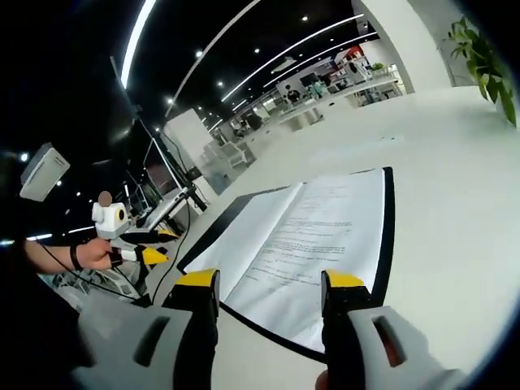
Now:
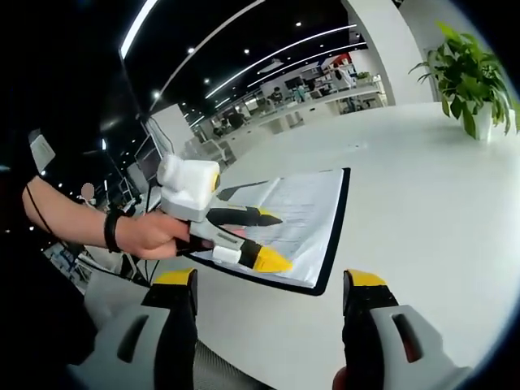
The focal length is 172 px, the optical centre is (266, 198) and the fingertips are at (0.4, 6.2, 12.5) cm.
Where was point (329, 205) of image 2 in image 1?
[374, 212]
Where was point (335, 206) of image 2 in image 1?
[381, 213]
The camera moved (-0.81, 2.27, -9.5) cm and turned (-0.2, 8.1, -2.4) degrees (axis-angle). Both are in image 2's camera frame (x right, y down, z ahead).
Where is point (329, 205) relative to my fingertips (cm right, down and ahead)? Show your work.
Match in image 1: (374, 212)
Lens distortion: too large to triangulate
Estimated depth ≈ 30.6 cm
Right of the camera ≈ 11.8 cm
Down from the camera ≈ 1.2 cm
Offset = (right, down, depth) - fingertips = (11.8, 1.2, 30.6) - (0.4, 6.2, 12.5) = (11.4, -5.0, 18.1) cm
Is that point where the fingertips would close? no
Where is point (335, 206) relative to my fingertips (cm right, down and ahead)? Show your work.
Match in image 1: (381, 213)
Lens distortion: too large to triangulate
Estimated depth ≈ 29.5 cm
Right of the camera ≈ 12.5 cm
Down from the camera ≈ 1.5 cm
Offset = (right, down, depth) - fingertips = (12.5, 1.5, 29.5) - (0.4, 6.2, 12.5) = (12.1, -4.7, 17.0) cm
Is that point where the fingertips would close? no
